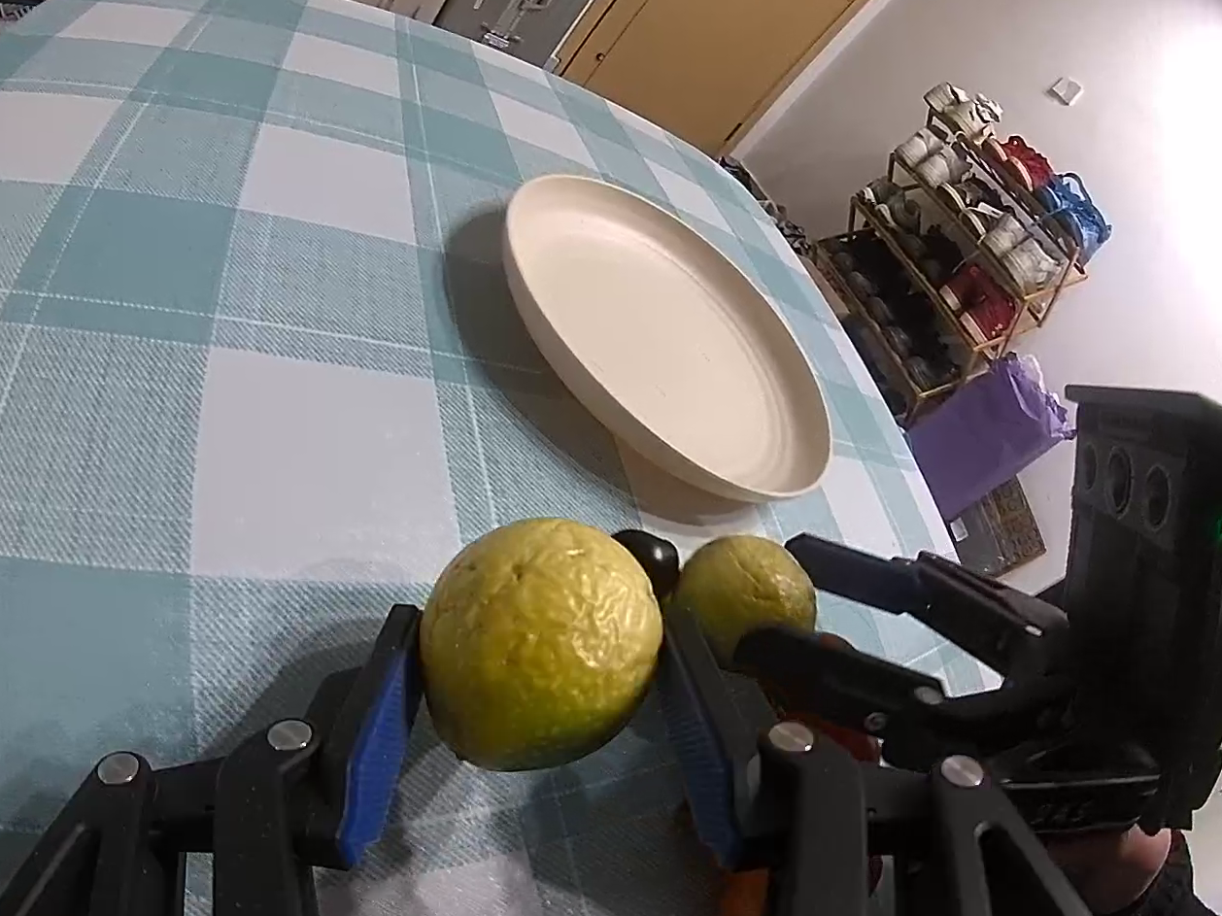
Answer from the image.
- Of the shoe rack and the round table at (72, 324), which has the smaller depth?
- the round table
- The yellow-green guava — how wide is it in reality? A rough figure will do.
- 2 in
